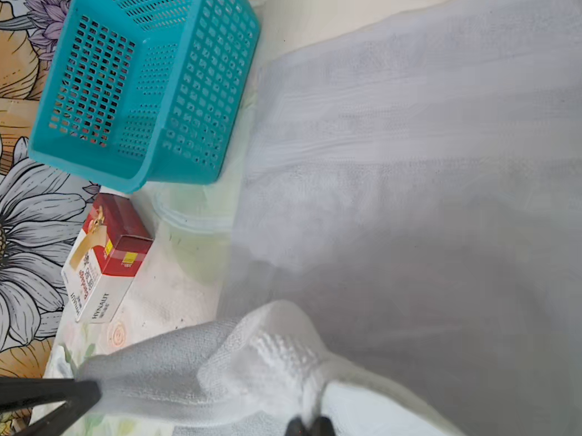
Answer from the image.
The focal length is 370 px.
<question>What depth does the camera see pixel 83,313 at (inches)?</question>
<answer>Around 19.5 in</answer>
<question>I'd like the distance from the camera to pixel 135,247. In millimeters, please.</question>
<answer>Around 492 mm</answer>
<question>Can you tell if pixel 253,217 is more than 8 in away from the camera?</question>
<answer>Yes</answer>
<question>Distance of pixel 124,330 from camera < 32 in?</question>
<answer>Yes</answer>
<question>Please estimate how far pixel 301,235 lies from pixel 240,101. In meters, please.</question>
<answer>Around 0.187 m</answer>
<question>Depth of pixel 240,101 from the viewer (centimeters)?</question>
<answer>Around 44.7 cm</answer>
